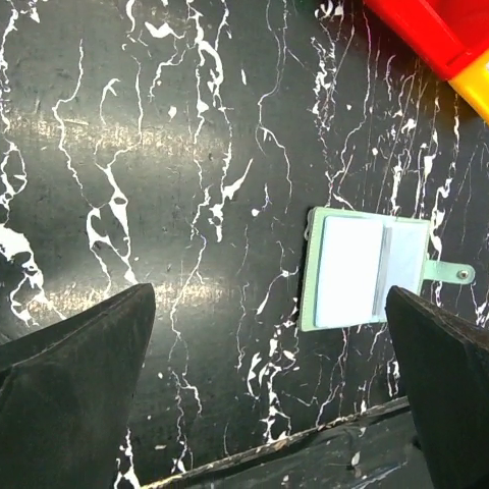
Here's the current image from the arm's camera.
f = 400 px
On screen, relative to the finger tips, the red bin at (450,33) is higher.
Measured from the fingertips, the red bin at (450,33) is 11.7 in away.
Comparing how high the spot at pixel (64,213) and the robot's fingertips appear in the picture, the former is higher.
